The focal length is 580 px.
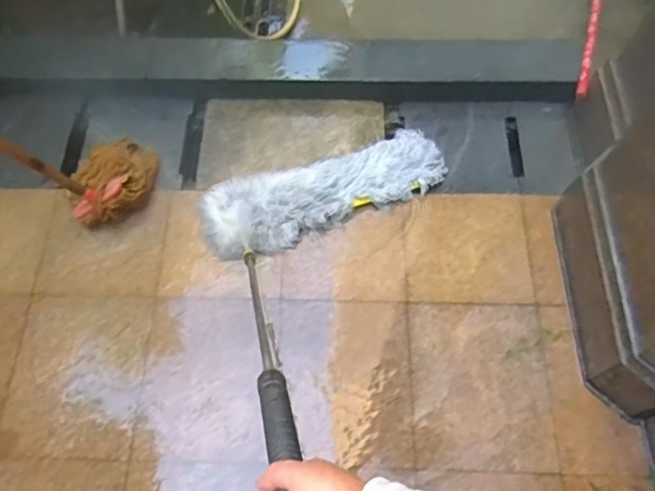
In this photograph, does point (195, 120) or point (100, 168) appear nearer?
point (100, 168)

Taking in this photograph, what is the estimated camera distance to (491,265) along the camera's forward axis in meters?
1.413

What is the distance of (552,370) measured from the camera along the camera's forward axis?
4.228ft

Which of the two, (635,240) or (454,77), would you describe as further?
(454,77)

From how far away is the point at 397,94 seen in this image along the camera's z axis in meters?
1.632

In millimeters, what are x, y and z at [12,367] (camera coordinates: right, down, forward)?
(-737, 286, 1345)

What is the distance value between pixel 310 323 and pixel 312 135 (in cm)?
56.4

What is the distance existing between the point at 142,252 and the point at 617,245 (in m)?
1.093

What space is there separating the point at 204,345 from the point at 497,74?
3.409 ft

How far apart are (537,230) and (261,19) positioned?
1.239 m

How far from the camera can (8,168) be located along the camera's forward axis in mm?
1643

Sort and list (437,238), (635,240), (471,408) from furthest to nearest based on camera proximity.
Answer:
(437,238)
(471,408)
(635,240)

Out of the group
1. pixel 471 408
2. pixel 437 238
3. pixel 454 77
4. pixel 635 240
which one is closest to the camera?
pixel 635 240

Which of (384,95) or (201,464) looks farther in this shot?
(384,95)

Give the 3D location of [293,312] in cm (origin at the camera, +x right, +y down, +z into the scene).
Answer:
(-7.9, 15.6, 135.7)

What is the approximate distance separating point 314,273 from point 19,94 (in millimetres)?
1066

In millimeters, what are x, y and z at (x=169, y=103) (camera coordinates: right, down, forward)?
(-459, -412, 1684)

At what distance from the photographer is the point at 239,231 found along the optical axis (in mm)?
1378

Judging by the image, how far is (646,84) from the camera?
127.9cm

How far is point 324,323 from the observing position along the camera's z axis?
1.349 m

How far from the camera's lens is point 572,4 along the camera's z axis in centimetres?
198.5

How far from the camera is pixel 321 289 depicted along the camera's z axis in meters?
1.386

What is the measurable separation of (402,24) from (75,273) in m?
1.597
